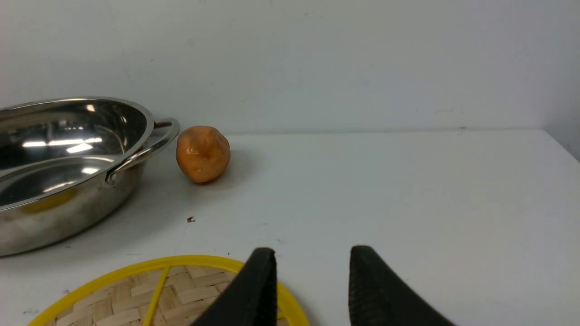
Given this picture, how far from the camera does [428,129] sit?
0.577m

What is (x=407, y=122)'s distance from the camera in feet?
1.878

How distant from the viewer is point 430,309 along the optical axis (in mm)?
82

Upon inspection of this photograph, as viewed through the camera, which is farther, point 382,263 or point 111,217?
point 111,217

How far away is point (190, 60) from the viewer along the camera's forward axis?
21.41 inches

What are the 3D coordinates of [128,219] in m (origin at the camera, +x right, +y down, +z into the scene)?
(-0.159, 0.046, 0.384)

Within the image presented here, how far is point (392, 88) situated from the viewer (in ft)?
1.787

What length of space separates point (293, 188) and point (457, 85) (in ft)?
0.886

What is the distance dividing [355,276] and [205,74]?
49.2cm

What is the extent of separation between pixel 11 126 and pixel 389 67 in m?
0.470

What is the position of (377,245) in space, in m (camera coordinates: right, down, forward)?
(0.068, 0.065, 0.356)

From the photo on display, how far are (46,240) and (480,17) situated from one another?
509mm

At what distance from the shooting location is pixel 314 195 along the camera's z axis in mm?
425

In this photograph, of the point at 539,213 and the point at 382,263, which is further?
the point at 539,213

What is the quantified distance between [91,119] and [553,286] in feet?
1.701

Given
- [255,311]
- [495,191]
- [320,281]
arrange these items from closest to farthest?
[255,311], [320,281], [495,191]

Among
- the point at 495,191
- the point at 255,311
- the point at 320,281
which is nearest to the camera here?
the point at 255,311

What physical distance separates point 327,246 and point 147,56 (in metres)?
0.366

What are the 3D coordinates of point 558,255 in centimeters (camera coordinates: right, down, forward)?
(21.7, 7.1, 34.6)

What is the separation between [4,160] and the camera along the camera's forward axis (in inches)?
18.91

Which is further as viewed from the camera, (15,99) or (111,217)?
(15,99)

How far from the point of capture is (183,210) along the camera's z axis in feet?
1.308

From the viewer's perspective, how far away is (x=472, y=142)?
1.765 feet
